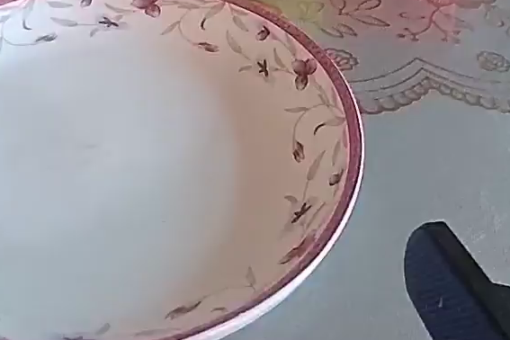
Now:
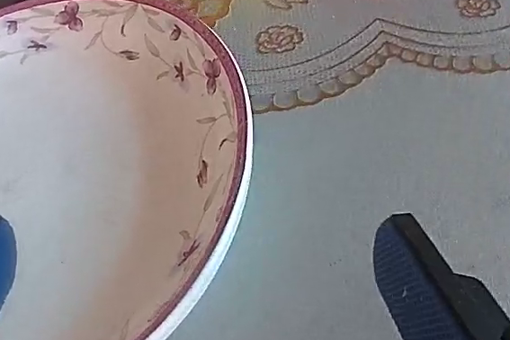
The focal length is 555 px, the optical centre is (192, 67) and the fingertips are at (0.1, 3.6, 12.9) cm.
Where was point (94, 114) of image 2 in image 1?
[176, 92]
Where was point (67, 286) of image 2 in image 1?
[167, 240]
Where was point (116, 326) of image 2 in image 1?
[233, 274]
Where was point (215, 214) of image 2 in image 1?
[327, 183]
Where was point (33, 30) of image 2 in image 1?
[107, 7]
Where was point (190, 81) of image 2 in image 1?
[275, 77]
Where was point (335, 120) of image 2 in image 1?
[390, 130]
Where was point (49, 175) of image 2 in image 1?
[128, 141]
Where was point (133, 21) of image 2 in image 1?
[216, 17]
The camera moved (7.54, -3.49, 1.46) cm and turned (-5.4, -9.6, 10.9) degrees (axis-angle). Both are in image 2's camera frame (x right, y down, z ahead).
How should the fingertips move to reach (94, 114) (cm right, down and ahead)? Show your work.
Match in image 1: (176, 92)
Lens distortion: small
Corrected for the turn = (176, 92) rotated by (5.4, 9.6, -10.9) degrees = (269, 34)
Disparity in x = 269 - 94 = 175 px
Pixels from centre = 269 - 192 = 77 px
Depth = (focal length * move right - pixels from centre * move ahead) / disparity = (555 * 7.54 - 77 * 1.46) / 175 = (4184.7 - 112.42) / 175 = 4072.28 / 175 = 23.3 cm
Right of the camera = (x - centre x) * depth / focal length = (94 - 192) * 23.3 / 555 = -4.1 cm
Down from the camera = (y - centre y) * depth / focal length = (114 - 67) * 23.3 / 555 = 2.0 cm
From the fingertips = (right, down, depth) - fingertips = (-4.1, 2.0, 23.3) - (0.1, 3.6, 12.9) = (-4.2, -1.6, 10.4) cm
Would the fingertips close on that exact spot? no
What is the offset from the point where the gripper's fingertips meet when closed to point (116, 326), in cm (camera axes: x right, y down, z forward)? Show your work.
Match in image 1: (233, 274)
Lens distortion: noticeable, but triangulation still works here
Corrected for the turn = (233, 274) rotated by (5.4, 9.6, -10.9) degrees = (360, 202)
Disparity in x = 360 - 116 = 244 px
Pixels from centre = 360 - 192 = 168 px
Depth = (focal length * move right - pixels from centre * move ahead) / disparity = (555 * 7.54 - 168 * 1.46) / 244 = (4184.7 - 245.28) / 244 = 3939.42 / 244 = 16.1 cm
Right of the camera ~ -2.4 cm
Down from the camera ~ 8.2 cm
From the fingertips = (right, down, depth) - fingertips = (-2.4, 8.2, 16.1) - (0.1, 3.6, 12.9) = (-2.5, 4.6, 3.2) cm
Would the fingertips close on that exact spot? no
